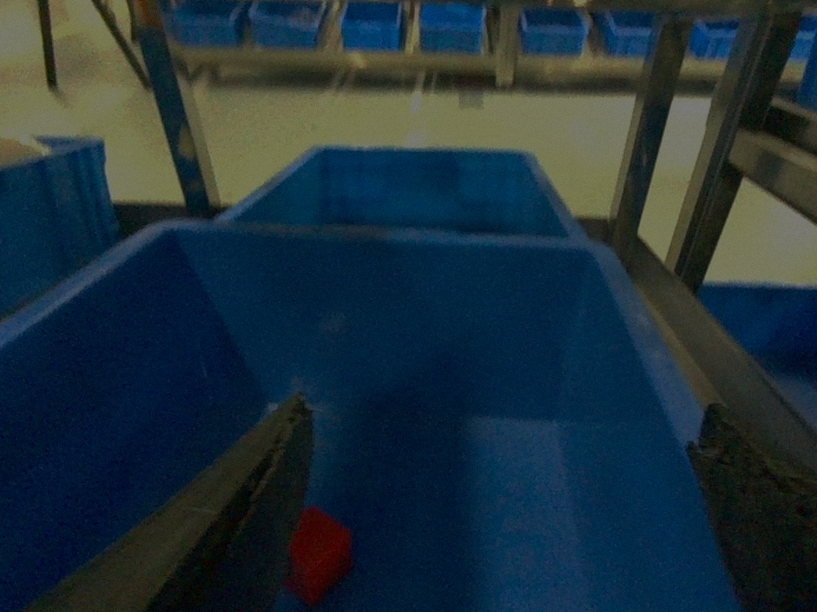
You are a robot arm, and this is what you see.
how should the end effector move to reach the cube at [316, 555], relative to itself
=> left: 9.2cm, down: 22.7cm, forward: 12.4cm
